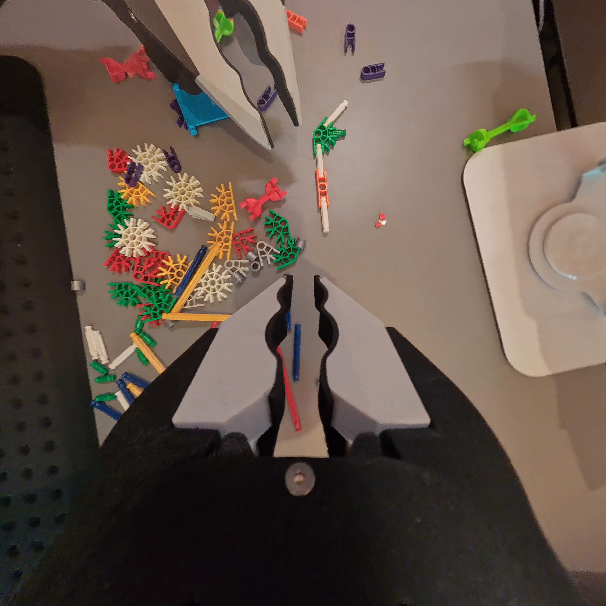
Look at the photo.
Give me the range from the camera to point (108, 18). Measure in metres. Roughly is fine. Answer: 0.26
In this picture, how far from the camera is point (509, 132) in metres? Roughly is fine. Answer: 0.25
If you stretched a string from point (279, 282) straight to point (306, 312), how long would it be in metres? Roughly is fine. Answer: 0.13
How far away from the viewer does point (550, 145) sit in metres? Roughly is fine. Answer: 0.25
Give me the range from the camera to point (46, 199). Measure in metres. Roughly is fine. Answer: 0.25
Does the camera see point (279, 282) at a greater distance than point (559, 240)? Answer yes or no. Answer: no
